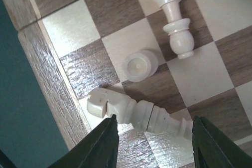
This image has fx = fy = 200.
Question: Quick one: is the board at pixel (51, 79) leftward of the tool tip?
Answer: Yes

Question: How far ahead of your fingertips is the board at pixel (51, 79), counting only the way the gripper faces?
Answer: About 34 millimetres.

